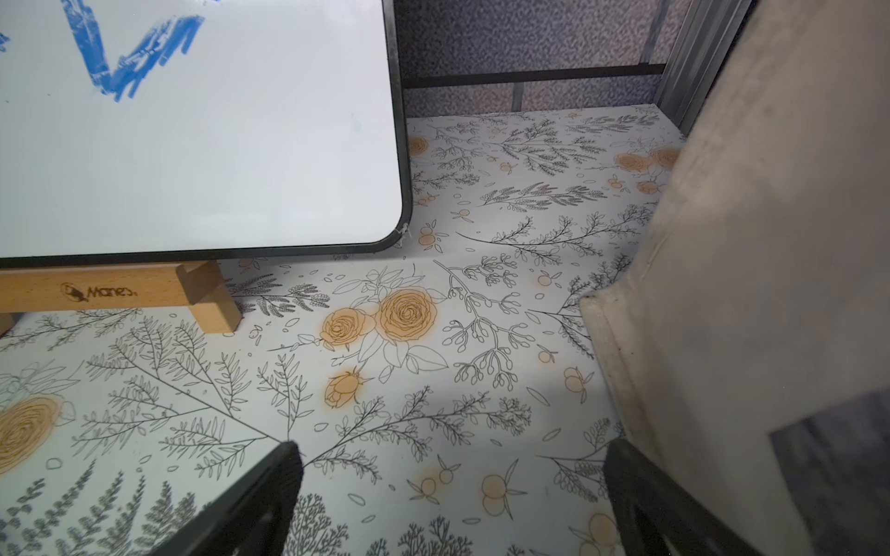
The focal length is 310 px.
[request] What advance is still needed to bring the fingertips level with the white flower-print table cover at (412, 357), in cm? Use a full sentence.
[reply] Depth-wise, along the approach, the white flower-print table cover at (412, 357) lies in front of the fingers by 8.3 cm.
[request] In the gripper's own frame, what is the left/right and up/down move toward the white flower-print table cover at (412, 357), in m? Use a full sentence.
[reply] The in-plane displacement from the gripper axis to the white flower-print table cover at (412, 357) amounts to 0.023 m left and 0.033 m down.
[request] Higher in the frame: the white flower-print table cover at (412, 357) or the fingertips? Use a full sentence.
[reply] In the frame, the white flower-print table cover at (412, 357) appears higher than the fingertips.
